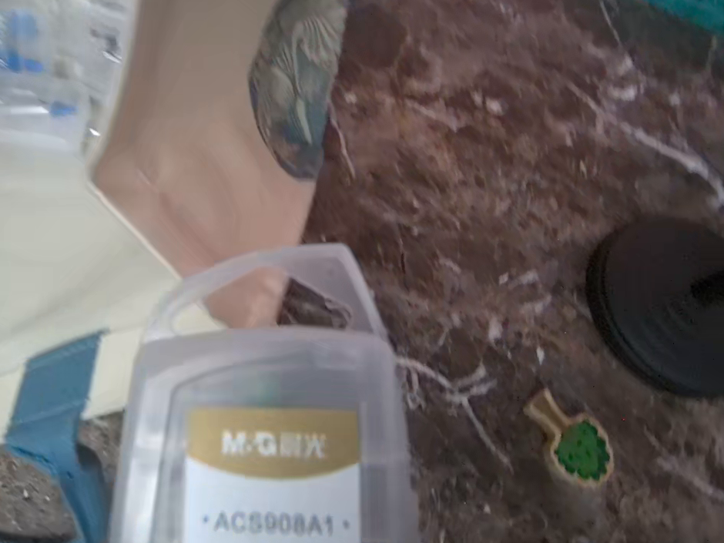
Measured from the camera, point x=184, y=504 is 2.5 inches away.
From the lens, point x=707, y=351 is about 14.4 inches away.
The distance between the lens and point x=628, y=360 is 14.3 inches.
